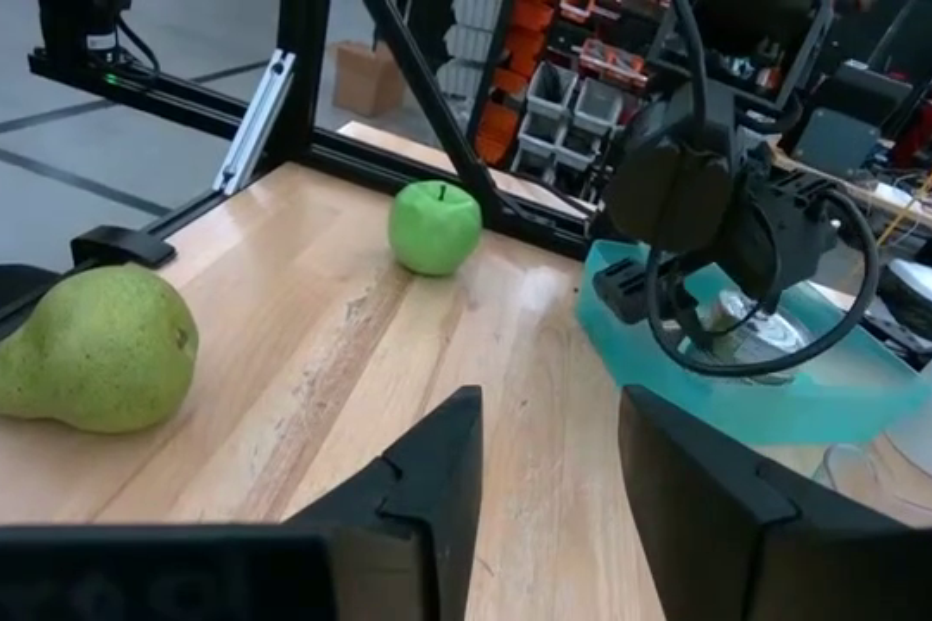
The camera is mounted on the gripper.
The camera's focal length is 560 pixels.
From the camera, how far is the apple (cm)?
Its depth is about 45.3cm.
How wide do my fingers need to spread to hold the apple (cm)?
Roughly 7.6cm.
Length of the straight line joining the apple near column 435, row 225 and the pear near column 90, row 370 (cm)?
I get 26.5cm.
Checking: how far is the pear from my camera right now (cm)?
Its depth is about 24.4cm.
